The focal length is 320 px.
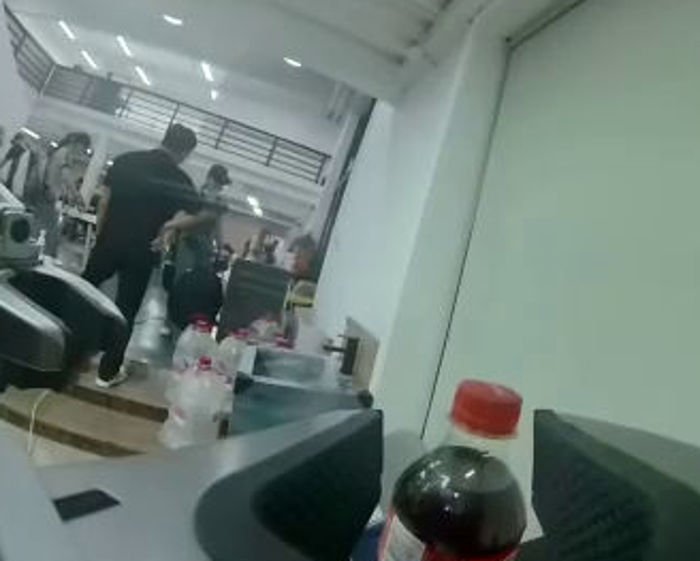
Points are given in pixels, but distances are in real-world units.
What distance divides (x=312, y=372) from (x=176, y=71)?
6.52m

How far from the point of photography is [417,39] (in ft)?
6.17

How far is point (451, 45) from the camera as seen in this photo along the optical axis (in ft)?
5.15

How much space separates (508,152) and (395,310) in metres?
0.80

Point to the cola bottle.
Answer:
(453, 547)

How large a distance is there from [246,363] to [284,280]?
4.813 feet

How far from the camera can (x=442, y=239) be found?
129.1 centimetres

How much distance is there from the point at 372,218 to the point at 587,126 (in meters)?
1.44

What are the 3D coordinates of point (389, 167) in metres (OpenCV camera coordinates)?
(0.231, -0.729, 2.012)

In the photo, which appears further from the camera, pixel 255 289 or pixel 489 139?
pixel 255 289

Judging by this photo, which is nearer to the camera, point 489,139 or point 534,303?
point 534,303

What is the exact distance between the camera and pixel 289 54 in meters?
2.21

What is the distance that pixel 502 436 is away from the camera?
0.12 metres

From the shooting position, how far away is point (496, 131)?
1246 mm

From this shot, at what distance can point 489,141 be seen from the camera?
1.28m

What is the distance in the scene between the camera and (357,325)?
173.7 centimetres

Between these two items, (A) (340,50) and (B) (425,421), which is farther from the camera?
(A) (340,50)

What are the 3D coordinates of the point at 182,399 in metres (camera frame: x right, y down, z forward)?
(-0.915, 0.629, 1.718)
